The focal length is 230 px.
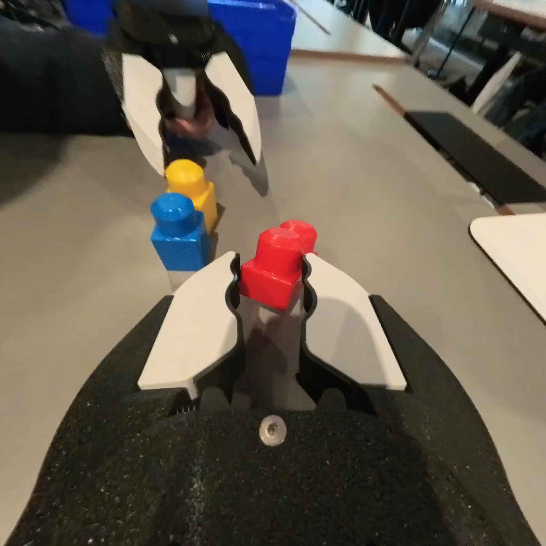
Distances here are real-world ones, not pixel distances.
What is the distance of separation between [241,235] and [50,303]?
5.87 inches

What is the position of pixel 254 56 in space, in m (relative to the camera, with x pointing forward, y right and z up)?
(0.342, -0.027, 0.323)

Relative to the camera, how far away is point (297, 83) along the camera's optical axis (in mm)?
442

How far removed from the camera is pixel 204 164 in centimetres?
27.0

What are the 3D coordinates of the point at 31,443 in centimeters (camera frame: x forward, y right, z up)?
(12.0, -12.7, -9.0)

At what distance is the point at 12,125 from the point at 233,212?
281 mm

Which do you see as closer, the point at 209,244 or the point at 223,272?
the point at 223,272

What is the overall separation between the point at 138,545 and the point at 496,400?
0.706 ft

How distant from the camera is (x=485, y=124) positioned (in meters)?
0.419

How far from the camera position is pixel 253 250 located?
206 millimetres

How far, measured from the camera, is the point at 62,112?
25.6 cm

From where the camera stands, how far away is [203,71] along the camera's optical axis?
20.9 centimetres

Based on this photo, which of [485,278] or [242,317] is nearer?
[242,317]

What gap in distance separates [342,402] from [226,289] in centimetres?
5.9

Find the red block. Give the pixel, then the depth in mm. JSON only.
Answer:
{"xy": [277, 266], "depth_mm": 123}

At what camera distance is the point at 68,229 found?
199 mm

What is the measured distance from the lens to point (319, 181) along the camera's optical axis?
27.5 centimetres

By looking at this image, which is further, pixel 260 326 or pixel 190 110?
pixel 190 110
